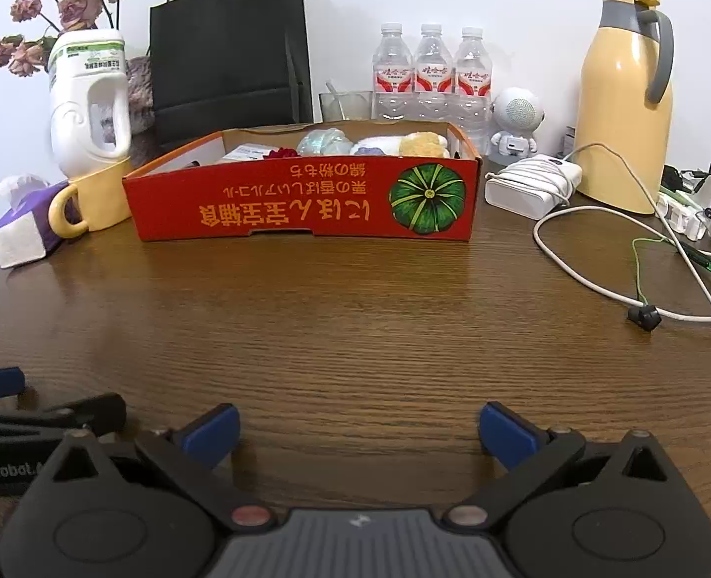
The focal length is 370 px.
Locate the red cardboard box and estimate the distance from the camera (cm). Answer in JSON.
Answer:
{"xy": [286, 205], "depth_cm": 29.8}

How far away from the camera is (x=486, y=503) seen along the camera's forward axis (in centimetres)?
5.6

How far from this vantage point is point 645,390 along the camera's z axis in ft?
0.500

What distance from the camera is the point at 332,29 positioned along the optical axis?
50.8 centimetres

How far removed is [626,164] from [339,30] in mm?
478

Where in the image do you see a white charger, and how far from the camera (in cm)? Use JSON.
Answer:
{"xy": [530, 185], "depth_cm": 33.6}

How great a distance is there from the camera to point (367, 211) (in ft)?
0.957

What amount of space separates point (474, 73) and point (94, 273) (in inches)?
22.19

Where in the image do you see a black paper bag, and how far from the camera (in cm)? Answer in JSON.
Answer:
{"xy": [232, 51], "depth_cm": 45.1}

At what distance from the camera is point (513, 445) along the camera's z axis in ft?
0.328

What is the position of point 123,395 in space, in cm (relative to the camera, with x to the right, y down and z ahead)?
(-12.9, 5.6, 16.9)

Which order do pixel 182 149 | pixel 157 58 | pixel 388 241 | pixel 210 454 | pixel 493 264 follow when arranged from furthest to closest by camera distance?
pixel 157 58, pixel 182 149, pixel 388 241, pixel 493 264, pixel 210 454

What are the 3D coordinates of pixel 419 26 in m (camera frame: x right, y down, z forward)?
(0.101, -0.434, 0.487)

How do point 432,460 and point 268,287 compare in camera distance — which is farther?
point 268,287

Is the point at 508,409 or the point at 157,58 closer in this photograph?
the point at 508,409

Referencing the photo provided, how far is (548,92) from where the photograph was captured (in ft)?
1.667

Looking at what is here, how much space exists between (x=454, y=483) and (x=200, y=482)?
103mm

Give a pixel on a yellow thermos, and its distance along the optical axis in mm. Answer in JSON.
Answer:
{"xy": [619, 106], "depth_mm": 326}

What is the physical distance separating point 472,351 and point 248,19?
1.771 ft

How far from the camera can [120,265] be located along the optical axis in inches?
11.84

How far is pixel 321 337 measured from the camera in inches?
8.03
